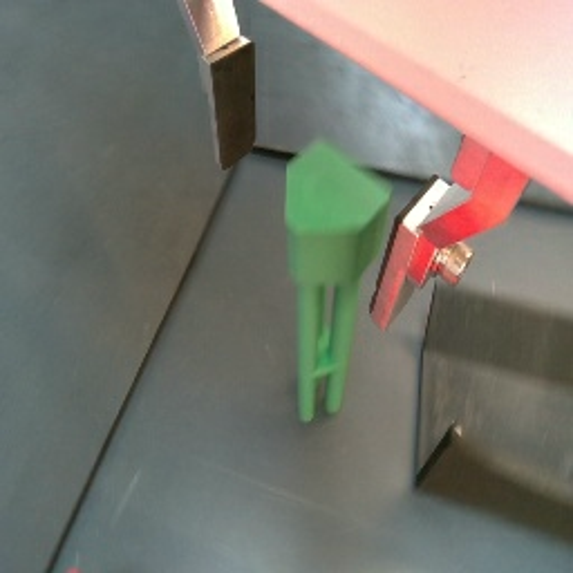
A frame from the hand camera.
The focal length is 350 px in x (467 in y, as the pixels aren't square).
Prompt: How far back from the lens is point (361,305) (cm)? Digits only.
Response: 29.4

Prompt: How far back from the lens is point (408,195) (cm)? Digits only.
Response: 34.8

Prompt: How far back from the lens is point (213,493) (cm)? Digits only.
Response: 23.2

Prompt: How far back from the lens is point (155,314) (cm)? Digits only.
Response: 28.5

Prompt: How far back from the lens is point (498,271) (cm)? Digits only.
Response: 30.1

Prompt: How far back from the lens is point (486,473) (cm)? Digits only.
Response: 17.8

